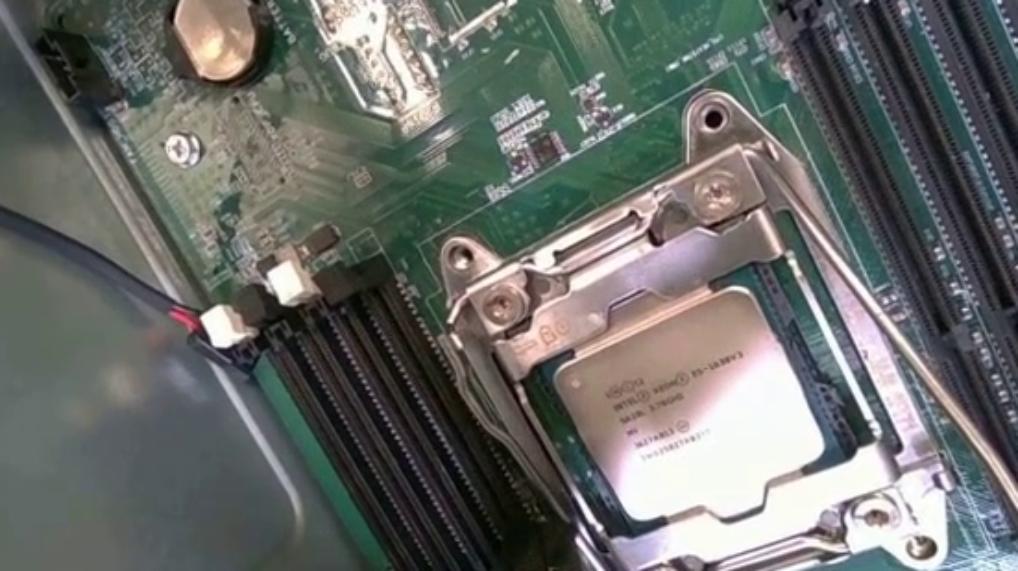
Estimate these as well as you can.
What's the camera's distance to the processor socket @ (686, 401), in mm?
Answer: The processor socket @ (686, 401) sits about 144 mm away.
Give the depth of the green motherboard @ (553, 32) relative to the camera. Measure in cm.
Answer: About 13.9 cm.
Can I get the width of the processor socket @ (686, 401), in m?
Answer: About 0.043 m, judging by the image.
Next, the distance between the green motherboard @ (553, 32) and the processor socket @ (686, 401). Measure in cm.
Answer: I'd say 7.6 cm.
